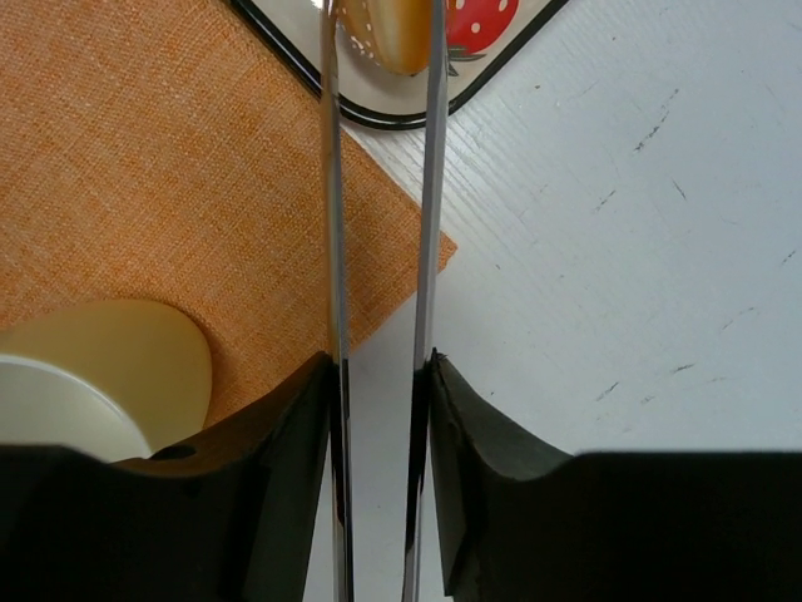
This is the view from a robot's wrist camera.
I want to know the distance between the gripper fingertips and the round golden bun.
Answer:
The distance from the fingertips to the round golden bun is 119mm.
Is the arm lined up on the plate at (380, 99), give or take 36mm?
Answer:
yes
How far does the TCP still need to travel forward to reach the level of the plate?
Answer:
Depth-wise, along the approach, the plate lies in front of the fingers by 119mm.
How far is it from the fingertips to the yellow cup?
Answer:
Distance from the claw tips to the yellow cup is estimated at 79mm.
